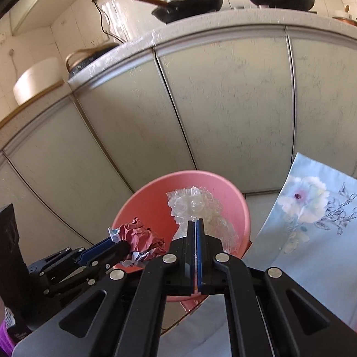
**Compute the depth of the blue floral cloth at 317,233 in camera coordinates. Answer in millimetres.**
The camera sees the blue floral cloth at 317,233 at a depth of 152 millimetres.

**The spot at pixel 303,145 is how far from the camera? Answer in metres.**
Looking through the camera, the spot at pixel 303,145 is about 0.496 metres away.

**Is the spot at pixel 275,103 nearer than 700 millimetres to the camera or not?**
Yes.

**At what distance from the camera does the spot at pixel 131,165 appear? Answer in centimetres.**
The depth of the spot at pixel 131,165 is 75.2 centimetres.

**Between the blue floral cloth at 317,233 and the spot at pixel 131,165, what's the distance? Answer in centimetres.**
From the blue floral cloth at 317,233 to the spot at pixel 131,165 it is 72.7 centimetres.

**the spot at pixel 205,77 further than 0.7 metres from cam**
No.

